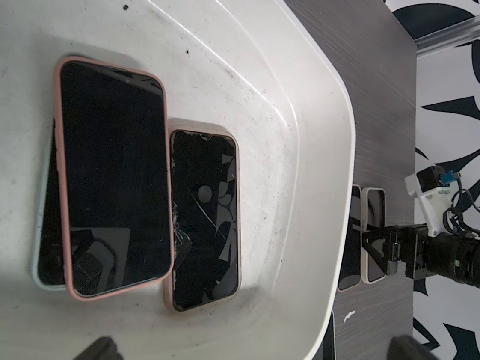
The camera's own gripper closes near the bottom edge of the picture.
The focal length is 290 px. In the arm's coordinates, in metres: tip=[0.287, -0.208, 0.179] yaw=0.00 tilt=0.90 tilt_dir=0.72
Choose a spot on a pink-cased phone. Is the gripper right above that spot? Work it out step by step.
Pink-cased phone: at (71, 57)
Where the gripper would land: (107, 285)
Gap right in the image ≈ -0.028 m
Gap up in the image ≈ 0.138 m
Image right, in the arm's axes = (cos(yaw), sin(yaw)) = (cos(0.00), sin(0.00)) = (1.000, 0.000)
Image up, in the arm's axes = (-sin(yaw), cos(yaw)) = (0.000, 1.000)
Move = gap right * image right + gap up * image up = -0.028 * (1.000, 0.000) + 0.138 * (0.000, 1.000) = (-0.028, 0.138) m
Goal = tip + move = (0.287, -0.208) + (-0.028, 0.138) = (0.259, -0.070) m
Length of the move = sqrt((-0.028)^2 + 0.138^2) = 0.141 m
Lined up (within 0.02 m)? 0.141 >= 0.02, so no
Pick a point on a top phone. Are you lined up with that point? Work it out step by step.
Top phone: at (111, 116)
Where the gripper would land: (107, 285)
Gap right in the image ≈ -0.002 m
Gap up in the image ≈ 0.108 m
Image right, in the arm's axes = (cos(yaw), sin(yaw)) = (cos(0.00), sin(0.00)) = (1.000, 0.000)
Image up, in the arm's axes = (-sin(yaw), cos(yaw)) = (0.000, 1.000)
Move = gap right * image right + gap up * image up = -0.002 * (1.000, 0.000) + 0.108 * (0.000, 1.000) = (-0.002, 0.108) m
Goal = tip + move = (0.287, -0.208) + (-0.002, 0.108) = (0.285, -0.100) m
Length of the move = sqrt((-0.002)^2 + 0.108^2) = 0.108 m
Lined up (within 0.02 m)? 0.108 >= 0.02, so no
